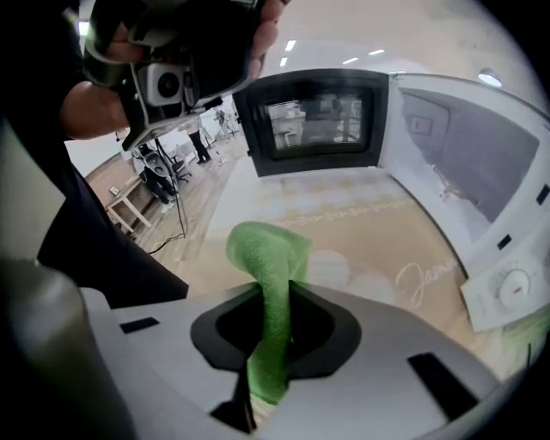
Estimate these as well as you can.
Prompt: Is point [231, 218] in front of point [351, 320], as seen from the camera? Answer yes or no.
Response: no

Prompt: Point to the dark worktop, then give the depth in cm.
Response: can't see any dark worktop

Prompt: How far from the camera would you say the green cloth is in cm?
Response: ~10.1 cm

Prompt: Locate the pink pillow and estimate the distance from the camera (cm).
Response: not in frame

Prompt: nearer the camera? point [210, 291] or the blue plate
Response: not in the image

